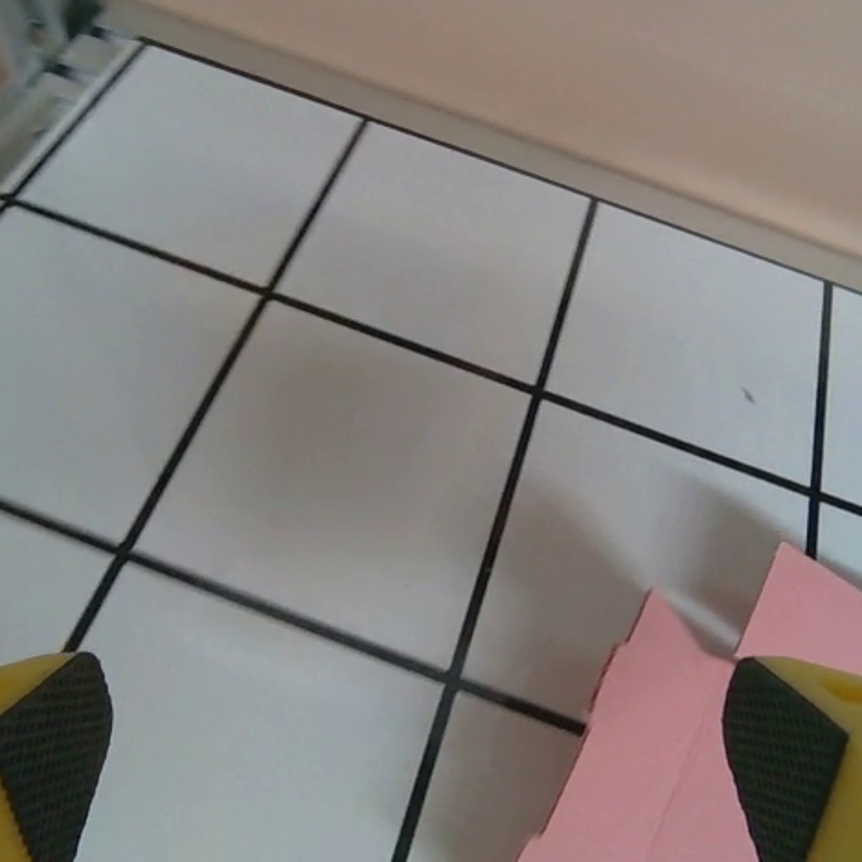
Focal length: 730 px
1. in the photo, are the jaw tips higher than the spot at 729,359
no
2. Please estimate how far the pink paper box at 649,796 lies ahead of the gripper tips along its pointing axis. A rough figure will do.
58mm
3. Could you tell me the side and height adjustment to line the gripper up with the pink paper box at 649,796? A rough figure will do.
right: 62mm, down: 99mm
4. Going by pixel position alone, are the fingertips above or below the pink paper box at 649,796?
above
